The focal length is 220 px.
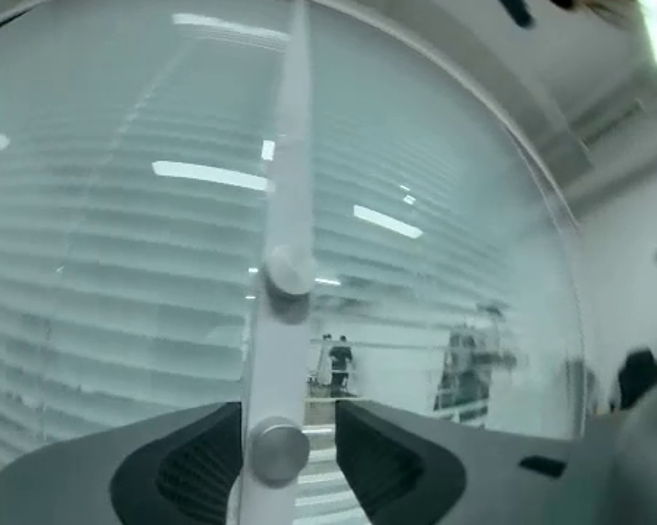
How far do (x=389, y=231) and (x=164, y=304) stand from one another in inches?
8.39

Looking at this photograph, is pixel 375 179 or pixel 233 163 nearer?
pixel 233 163

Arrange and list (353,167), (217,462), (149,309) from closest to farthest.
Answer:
(217,462) → (149,309) → (353,167)

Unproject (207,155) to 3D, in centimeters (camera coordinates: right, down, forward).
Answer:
(-10.1, -9.6, 16.7)

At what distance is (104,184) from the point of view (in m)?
0.118

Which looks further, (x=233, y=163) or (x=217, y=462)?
(x=233, y=163)

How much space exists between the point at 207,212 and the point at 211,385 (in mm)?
123

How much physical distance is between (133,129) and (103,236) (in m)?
0.116

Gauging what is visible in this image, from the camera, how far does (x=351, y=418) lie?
0.085m

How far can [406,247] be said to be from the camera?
0.777 ft

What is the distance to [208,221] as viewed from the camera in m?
0.147

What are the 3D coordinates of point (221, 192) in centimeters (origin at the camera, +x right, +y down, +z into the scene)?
(-8.3, -5.8, 16.0)

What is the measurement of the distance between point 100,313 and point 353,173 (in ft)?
0.853

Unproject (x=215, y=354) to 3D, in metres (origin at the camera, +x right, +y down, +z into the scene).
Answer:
(-0.070, 0.058, 0.119)

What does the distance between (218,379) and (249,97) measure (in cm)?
28.7

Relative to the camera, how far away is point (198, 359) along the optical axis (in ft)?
0.371

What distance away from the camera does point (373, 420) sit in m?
0.075

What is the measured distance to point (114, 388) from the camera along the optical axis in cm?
8.2

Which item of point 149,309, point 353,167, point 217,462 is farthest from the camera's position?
point 353,167

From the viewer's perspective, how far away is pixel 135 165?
0.442 ft

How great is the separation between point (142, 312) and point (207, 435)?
92 millimetres

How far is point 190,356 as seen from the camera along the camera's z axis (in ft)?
0.366

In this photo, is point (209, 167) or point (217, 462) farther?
point (209, 167)
